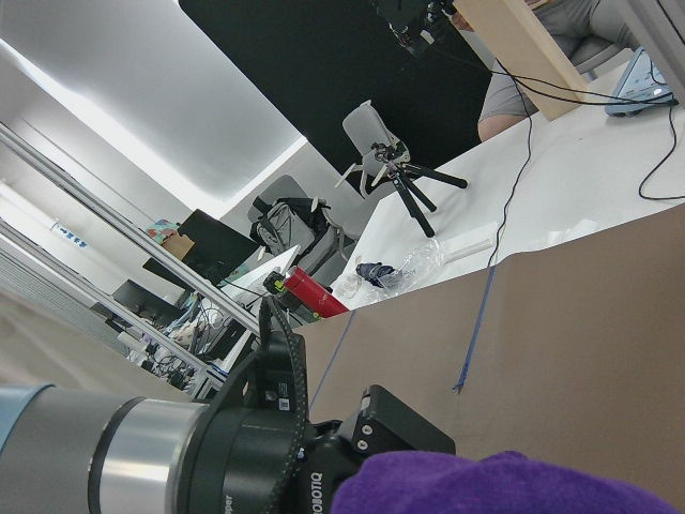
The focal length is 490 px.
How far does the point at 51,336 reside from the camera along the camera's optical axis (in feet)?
5.34

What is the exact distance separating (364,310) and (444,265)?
0.23 metres

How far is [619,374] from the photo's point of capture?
0.56m

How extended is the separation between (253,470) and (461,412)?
51.3cm

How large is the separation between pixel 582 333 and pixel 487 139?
1.00 metres

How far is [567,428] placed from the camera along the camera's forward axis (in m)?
0.56

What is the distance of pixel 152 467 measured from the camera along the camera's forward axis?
0.25 m

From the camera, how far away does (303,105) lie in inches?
116.15

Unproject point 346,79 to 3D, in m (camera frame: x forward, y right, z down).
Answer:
(2.720, 0.013, -0.965)

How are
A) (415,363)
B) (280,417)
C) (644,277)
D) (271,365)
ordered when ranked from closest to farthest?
(280,417) → (271,365) → (644,277) → (415,363)

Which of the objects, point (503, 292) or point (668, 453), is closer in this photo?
point (668, 453)

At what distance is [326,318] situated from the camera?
4.138 ft

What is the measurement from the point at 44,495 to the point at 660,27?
62.2cm

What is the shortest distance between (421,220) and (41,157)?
36.70 inches

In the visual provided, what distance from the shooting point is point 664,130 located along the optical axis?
92.6cm

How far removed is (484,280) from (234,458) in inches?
26.93

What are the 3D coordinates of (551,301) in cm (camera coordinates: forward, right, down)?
(71.0, 29.8, 6.6)

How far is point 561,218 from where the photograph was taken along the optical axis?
981 mm

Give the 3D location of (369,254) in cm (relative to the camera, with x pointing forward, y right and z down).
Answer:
(157.0, 8.2, -0.3)

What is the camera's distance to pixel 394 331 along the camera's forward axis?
979 mm

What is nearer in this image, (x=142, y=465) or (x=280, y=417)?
(x=142, y=465)

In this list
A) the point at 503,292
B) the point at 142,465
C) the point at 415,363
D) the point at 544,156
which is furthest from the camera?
the point at 544,156

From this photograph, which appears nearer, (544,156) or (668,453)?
(668,453)
